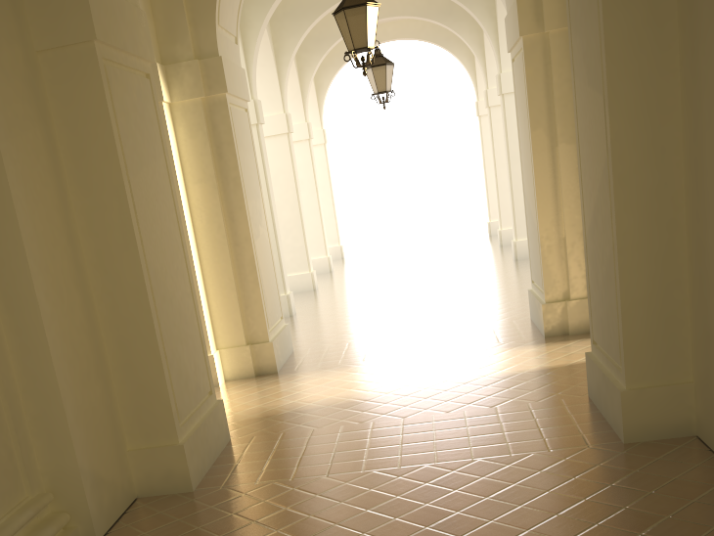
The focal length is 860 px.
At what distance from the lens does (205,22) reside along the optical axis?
11.1 metres

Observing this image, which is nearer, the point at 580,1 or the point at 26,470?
the point at 26,470

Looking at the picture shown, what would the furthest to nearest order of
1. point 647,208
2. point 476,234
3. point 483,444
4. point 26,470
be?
point 476,234
point 483,444
point 647,208
point 26,470

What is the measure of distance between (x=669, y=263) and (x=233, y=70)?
6.89m

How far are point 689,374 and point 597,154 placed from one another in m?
1.83

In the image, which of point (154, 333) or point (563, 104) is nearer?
point (154, 333)

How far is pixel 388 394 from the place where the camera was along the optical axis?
9.32 metres

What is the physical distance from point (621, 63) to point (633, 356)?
209 centimetres

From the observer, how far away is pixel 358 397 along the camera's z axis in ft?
30.8

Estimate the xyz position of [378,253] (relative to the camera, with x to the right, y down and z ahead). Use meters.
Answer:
(0.65, -0.41, 27.79)

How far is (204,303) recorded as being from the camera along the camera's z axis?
1117cm

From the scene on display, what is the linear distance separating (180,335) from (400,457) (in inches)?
87.0

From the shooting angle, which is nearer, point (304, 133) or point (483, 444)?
point (483, 444)

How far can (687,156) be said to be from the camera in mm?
6371

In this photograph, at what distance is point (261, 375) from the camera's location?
11.4 m

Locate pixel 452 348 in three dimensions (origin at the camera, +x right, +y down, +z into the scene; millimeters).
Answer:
(1245, 1052, 11274)

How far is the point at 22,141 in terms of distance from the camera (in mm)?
6139

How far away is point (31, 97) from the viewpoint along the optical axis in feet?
21.2

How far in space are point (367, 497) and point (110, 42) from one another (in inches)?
157

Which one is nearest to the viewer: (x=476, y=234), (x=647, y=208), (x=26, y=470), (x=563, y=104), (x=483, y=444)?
(x=26, y=470)

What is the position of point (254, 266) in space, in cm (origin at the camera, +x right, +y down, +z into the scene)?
(-134, -2, 1134)

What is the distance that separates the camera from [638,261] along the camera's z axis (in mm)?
6561

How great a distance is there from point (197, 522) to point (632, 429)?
343cm
